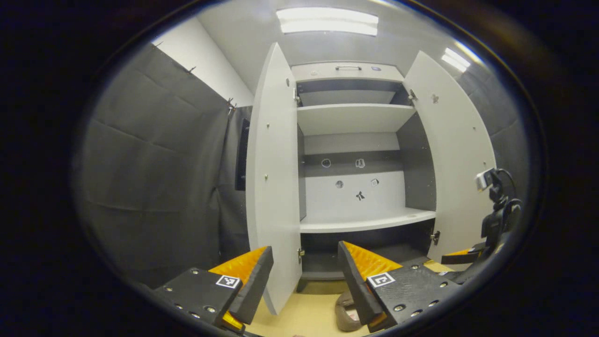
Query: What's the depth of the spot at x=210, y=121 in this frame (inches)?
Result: About 39.7 inches from the camera.
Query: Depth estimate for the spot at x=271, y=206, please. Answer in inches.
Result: 9.2 inches or so.
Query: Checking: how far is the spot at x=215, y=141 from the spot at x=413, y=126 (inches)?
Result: I'd say 51.2 inches.
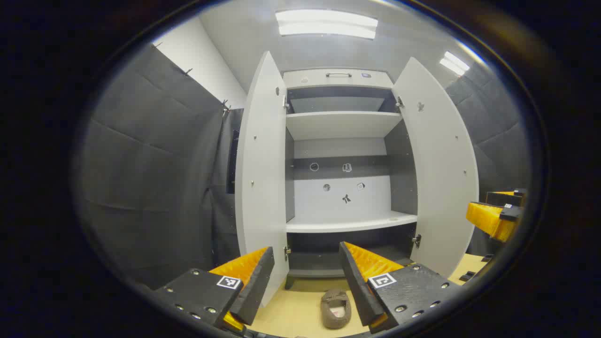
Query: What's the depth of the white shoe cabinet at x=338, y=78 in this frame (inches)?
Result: About 22.5 inches from the camera.
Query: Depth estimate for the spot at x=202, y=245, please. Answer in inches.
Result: 31.0 inches or so.
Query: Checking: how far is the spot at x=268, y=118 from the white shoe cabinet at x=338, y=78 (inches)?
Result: I'd say 18.6 inches.
